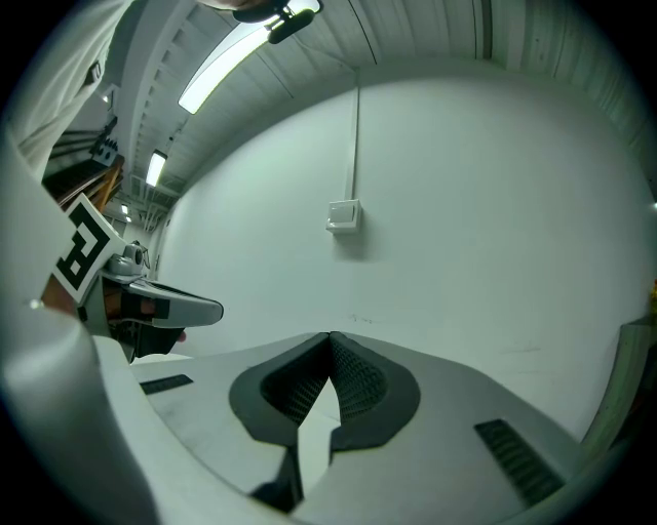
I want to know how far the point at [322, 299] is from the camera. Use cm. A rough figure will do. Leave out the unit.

44

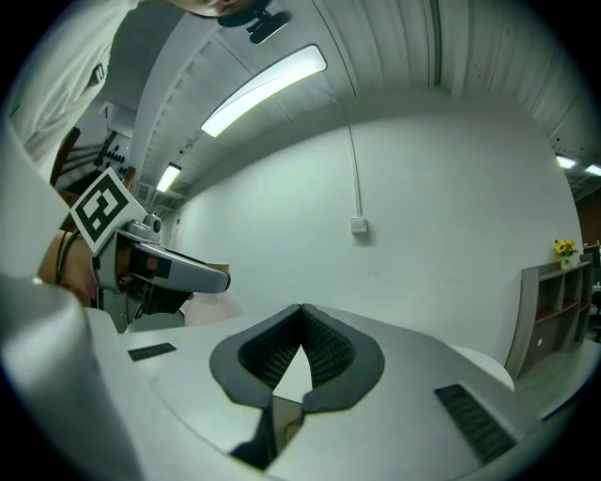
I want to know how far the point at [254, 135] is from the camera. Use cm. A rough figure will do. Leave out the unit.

164

